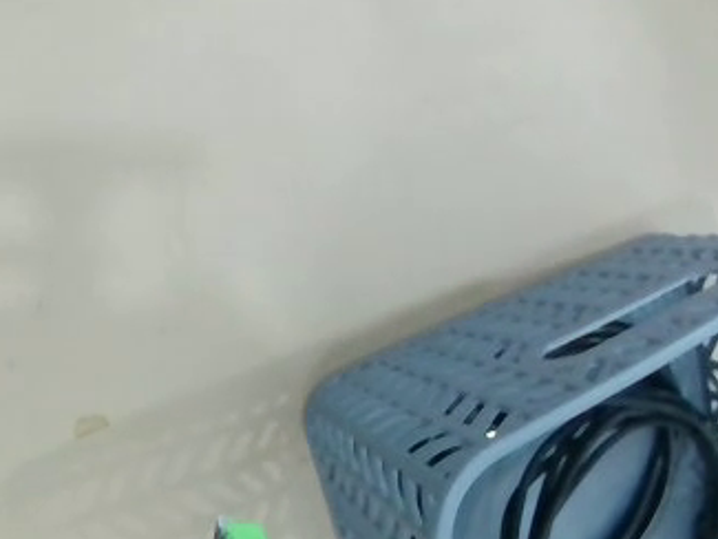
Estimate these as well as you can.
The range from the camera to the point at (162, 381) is 11.3 inches.
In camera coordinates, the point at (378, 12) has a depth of 11.2 inches.
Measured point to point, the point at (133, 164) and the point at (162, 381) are 3.1 inches apart.
